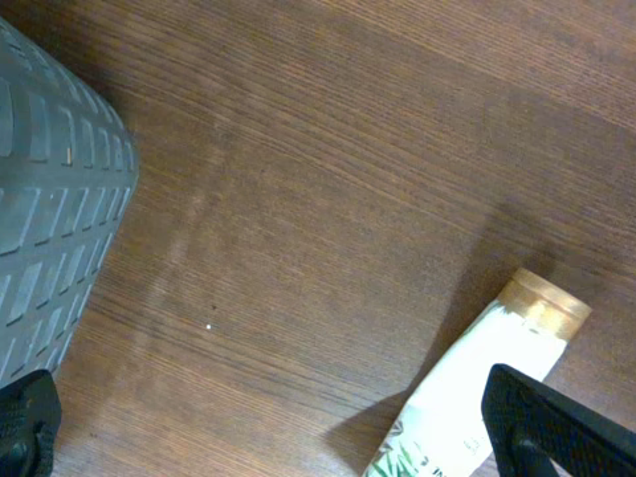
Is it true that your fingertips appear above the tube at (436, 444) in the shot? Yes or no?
yes
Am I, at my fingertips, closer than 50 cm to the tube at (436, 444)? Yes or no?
yes
